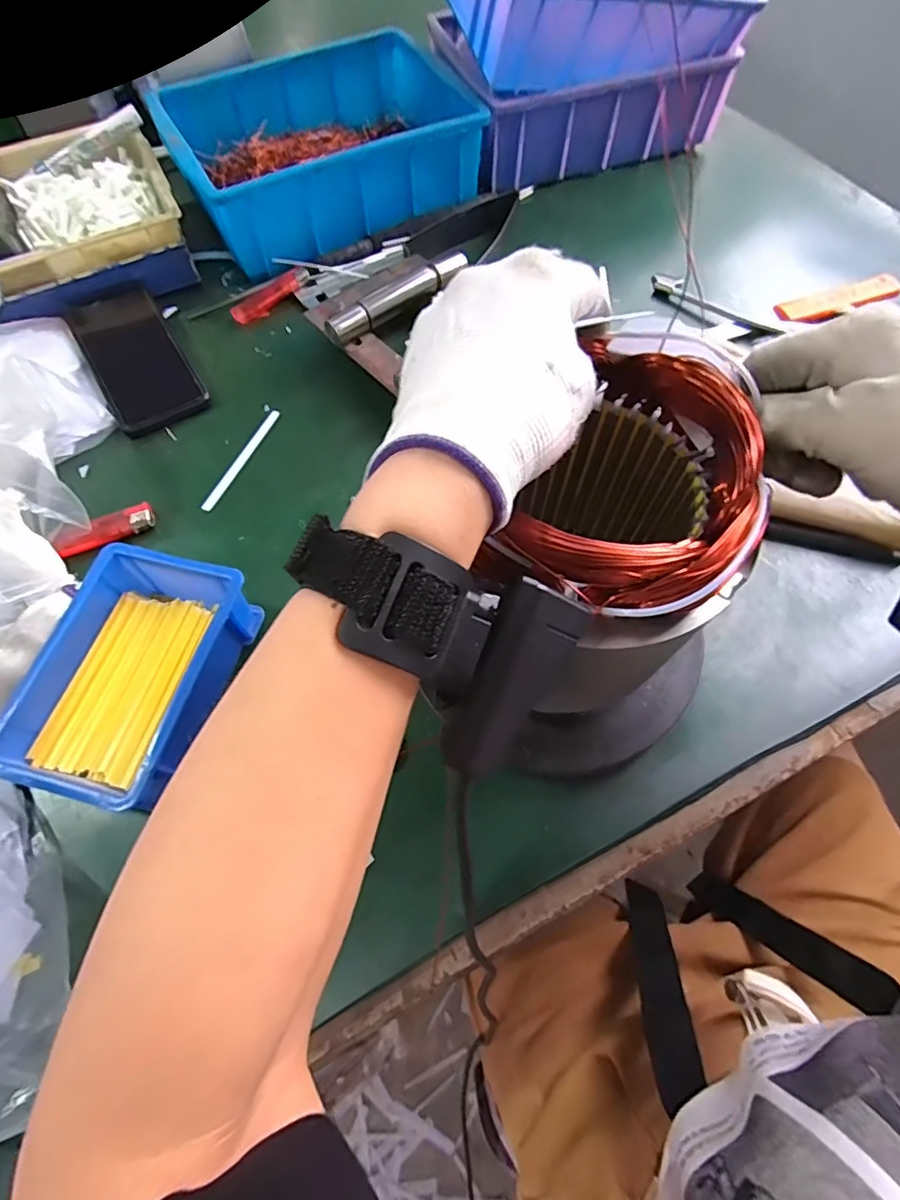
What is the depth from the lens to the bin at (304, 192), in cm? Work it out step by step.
Edges: (196, 197), (476, 99)
Actual size across the view: about 30.9 cm
Apparent size = sqrt((476 - 196)^2 + (197 - 99)^2) = 297 px
Focal length: about 540 px
Depth = focal length * actual size / apparent size = 540 * 30.9 / 297 = 56.2 cm
